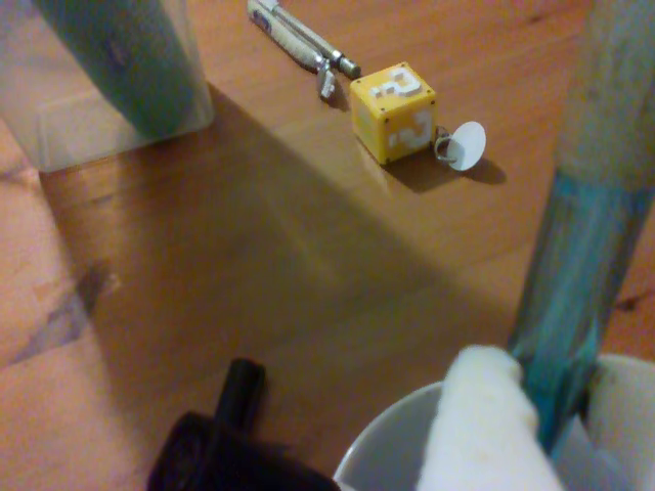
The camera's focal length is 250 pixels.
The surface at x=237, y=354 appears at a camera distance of 13.6 cm.
